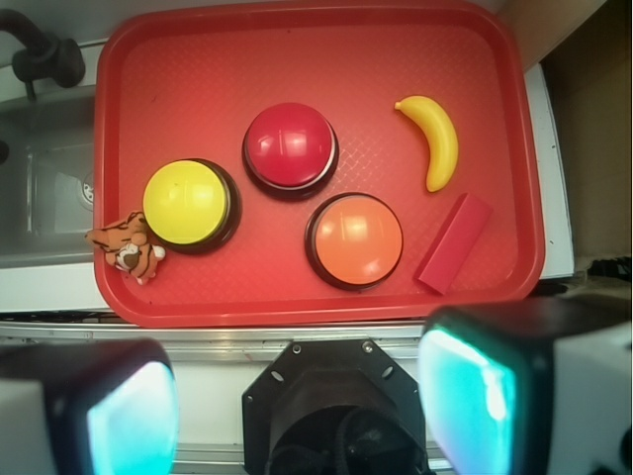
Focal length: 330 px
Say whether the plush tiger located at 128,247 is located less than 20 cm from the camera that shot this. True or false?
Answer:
false
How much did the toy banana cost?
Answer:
The photo can't show what the banana cost.
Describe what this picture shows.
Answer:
A red tray beside a sink holds three round buttons in yellow, red and orange, along with a banana, a red block and a small tiger toy, with a robot gripper's fingers at the bottom.
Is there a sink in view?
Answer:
Yes, on the left.
